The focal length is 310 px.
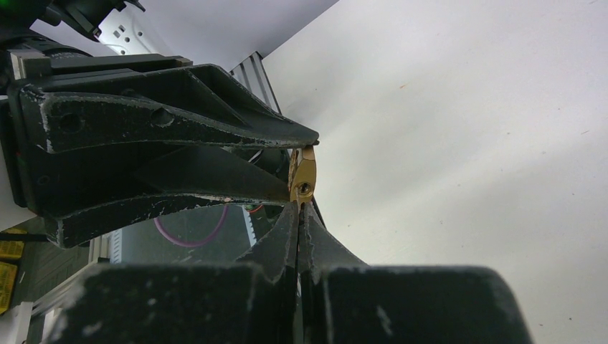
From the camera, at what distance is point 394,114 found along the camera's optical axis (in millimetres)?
471

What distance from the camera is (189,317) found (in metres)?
0.031

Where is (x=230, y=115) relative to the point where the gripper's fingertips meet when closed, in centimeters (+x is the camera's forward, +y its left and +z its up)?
(1.6, 3.7, 4.7)

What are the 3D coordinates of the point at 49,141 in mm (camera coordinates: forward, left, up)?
(109, 90, 11)

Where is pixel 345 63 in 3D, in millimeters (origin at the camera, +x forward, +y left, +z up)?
(561, -79, 199)

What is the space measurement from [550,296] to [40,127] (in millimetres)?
416

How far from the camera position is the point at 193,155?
0.185m

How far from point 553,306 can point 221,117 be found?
35.8 centimetres

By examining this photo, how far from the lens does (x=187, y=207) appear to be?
0.548ft

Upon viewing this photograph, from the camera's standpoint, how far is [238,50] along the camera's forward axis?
70.5cm

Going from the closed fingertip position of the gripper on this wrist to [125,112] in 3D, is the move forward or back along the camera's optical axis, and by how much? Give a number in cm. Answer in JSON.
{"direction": "back", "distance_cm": 2.7}

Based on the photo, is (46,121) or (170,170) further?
(170,170)

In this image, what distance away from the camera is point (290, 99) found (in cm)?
60.0

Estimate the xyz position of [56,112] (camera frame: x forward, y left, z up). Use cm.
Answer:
(10.6, 8.5, 2.1)

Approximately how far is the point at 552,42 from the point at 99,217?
521 mm

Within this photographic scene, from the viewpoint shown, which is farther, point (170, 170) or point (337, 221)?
point (337, 221)

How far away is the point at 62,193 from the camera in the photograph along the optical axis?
0.449 ft

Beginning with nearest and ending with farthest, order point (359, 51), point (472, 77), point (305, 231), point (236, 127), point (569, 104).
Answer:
point (305, 231) → point (236, 127) → point (569, 104) → point (472, 77) → point (359, 51)

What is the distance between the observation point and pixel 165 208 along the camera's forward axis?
16.1cm

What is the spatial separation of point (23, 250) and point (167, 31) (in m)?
3.156

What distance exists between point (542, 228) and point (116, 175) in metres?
0.396

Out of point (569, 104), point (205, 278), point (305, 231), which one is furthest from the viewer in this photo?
point (569, 104)

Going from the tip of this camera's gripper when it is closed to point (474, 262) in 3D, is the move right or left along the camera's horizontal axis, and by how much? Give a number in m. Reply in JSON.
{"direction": "right", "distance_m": 0.196}

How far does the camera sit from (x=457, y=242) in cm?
36.5

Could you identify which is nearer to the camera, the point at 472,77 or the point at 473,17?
the point at 472,77

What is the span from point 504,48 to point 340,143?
0.262 metres

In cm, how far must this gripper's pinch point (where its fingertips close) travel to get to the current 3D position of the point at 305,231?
4.6
